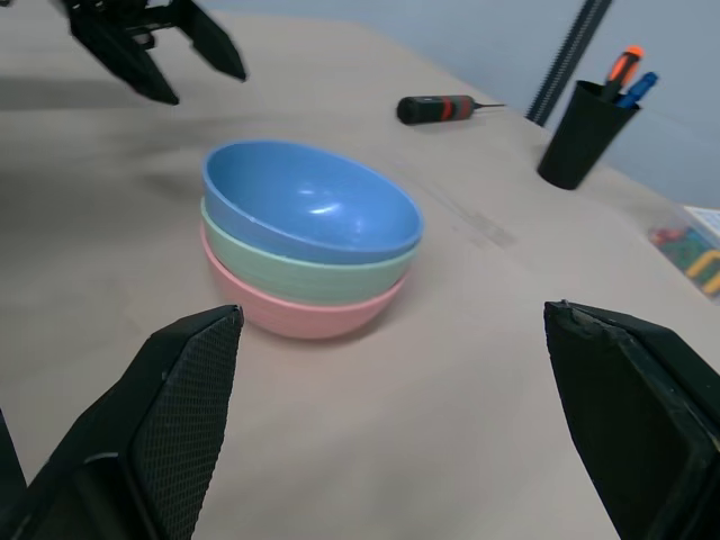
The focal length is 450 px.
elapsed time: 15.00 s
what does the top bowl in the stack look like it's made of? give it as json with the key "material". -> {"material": "plastic"}
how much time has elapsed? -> the elapsed time is 15.00 s.
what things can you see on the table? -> there are three stacked bowls, a screwdriver, a black cup holding pens, and part of a clear box with colorful things in it.
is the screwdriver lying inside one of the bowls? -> no, the screwdriver is lying on the table behind the bowls.
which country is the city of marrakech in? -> morocco
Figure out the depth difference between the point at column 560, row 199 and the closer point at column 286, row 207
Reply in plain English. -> Depth difference is 22.3 cm.
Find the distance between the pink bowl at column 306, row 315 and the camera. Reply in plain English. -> 25.2 cm.
